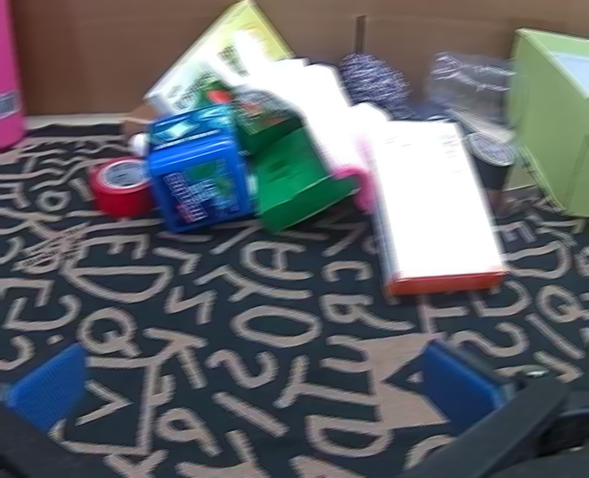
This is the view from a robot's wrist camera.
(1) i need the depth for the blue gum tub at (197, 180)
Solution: 28.4 centimetres.
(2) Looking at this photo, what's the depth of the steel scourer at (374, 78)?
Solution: 38.8 centimetres.
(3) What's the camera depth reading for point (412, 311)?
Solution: 26.8 centimetres.
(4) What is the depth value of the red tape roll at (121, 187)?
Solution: 31.1 centimetres.
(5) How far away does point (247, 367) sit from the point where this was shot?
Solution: 23.2 centimetres.
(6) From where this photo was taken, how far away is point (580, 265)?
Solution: 30.2 centimetres.
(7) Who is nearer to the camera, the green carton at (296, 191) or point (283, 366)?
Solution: Point (283, 366).
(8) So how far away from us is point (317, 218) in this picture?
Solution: 32.7 centimetres.
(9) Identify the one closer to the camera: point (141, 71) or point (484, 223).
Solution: Point (484, 223).
